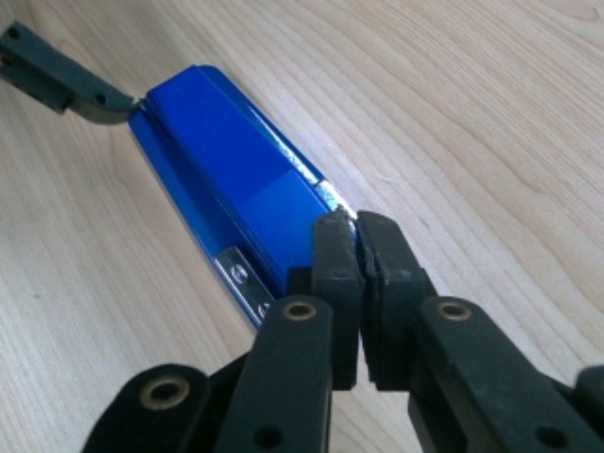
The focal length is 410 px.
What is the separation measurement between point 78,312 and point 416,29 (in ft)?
0.657

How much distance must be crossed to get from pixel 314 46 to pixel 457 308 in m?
0.168

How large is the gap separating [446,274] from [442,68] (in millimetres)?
100

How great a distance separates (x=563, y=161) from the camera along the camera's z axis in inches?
6.79

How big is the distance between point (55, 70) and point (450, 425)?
15.2 cm

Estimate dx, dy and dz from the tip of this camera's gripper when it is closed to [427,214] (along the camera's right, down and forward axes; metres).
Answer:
(0.039, -0.014, 0.057)

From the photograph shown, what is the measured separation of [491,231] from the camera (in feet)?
0.540

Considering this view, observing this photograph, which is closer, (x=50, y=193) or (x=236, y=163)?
(x=236, y=163)

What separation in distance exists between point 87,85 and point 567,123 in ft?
0.646

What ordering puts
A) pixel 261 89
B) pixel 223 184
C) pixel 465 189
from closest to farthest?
pixel 223 184 < pixel 465 189 < pixel 261 89

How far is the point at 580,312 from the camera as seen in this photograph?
15.1 centimetres

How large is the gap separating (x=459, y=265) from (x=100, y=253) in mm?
147

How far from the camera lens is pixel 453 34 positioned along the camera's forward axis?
19.9 centimetres

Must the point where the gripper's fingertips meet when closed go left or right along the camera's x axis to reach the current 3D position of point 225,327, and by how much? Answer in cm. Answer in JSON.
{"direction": "left", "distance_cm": 4.2}

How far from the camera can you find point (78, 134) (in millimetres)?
194

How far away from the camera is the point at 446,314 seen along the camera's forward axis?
7.0 centimetres

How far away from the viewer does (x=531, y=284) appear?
156 mm

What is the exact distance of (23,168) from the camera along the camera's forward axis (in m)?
0.190

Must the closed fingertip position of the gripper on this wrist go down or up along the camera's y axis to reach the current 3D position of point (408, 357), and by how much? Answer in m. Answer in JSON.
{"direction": "down", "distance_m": 0.017}

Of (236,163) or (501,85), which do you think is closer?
(236,163)

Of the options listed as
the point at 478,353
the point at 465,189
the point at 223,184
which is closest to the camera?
the point at 478,353

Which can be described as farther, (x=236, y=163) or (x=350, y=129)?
(x=350, y=129)

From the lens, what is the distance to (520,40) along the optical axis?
0.195 meters

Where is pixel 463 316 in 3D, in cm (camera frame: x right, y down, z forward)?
(2.8, 1.6, 7.0)

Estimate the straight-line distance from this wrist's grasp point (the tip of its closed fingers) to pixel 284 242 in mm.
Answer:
26

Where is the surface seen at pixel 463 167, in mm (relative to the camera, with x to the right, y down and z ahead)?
(70, -26, 175)

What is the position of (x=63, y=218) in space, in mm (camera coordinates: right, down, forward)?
(-103, -4, 179)
